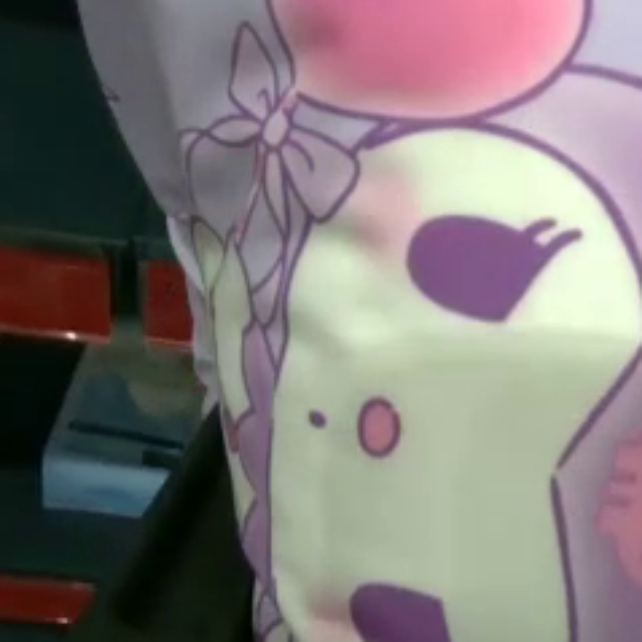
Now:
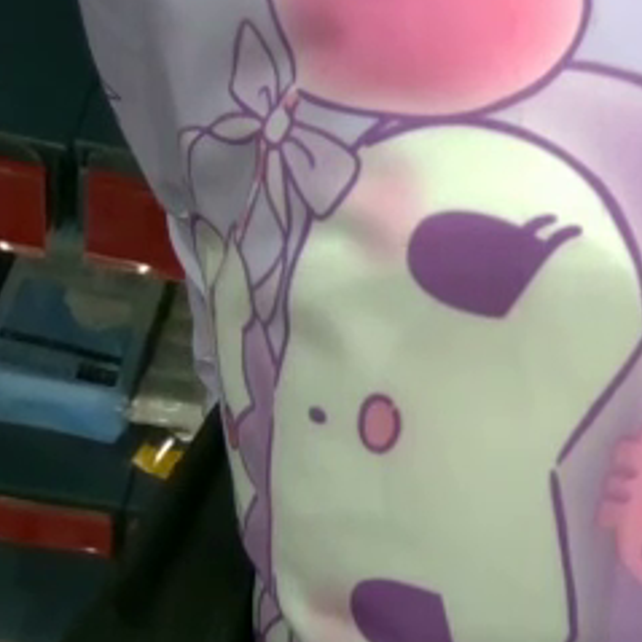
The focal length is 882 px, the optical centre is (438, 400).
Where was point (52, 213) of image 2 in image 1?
[115, 303]
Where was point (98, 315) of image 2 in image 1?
[159, 404]
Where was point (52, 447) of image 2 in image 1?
[120, 532]
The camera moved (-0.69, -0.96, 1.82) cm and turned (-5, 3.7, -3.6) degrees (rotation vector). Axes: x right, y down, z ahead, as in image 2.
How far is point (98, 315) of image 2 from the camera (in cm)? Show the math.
Match in image 1: (159, 404)
Lens distortion: small
Corrected for the turn = (159, 404) rotated by (5, -3.7, 3.6) degrees = (96, 306)
Parallax in y = 306 - 315 = -9 px, too small to triangulate
Estimated depth ≈ 71.8 cm
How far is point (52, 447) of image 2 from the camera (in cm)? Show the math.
Match in image 1: (120, 532)
Lens distortion: small
Corrected for the turn = (120, 532) rotated by (5, -3.7, 3.6) degrees = (52, 434)
Parallax in y = 434 - 447 = -13 px
Pixels from centre = 434 - 400 = 34 px
Depth = (focal length * move down - pixels from centre * move ahead) / parallax = (882 * (-0.96) - 34 * 1.82) / (-13) = (-846.72 - 61.88) / (-13) = -908.6 / (-13) = 69.9 cm
